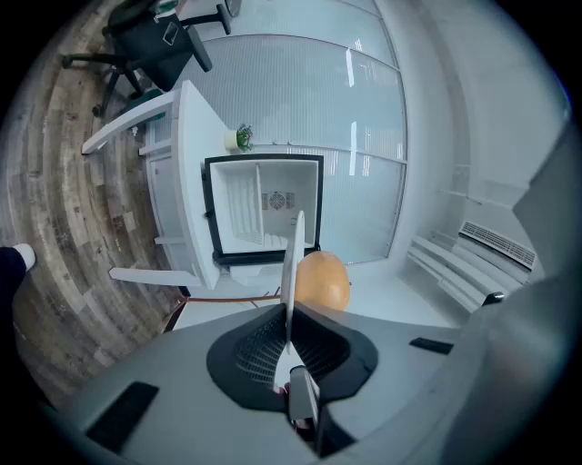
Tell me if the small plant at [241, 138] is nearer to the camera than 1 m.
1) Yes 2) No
1)
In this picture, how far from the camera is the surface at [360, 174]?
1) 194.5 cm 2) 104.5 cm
2)
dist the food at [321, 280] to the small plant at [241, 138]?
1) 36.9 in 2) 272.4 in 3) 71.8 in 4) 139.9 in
1)
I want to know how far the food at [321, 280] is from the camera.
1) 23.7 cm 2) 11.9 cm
2)
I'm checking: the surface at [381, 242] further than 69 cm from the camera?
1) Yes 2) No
1)
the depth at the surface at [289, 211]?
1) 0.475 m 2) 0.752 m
2)
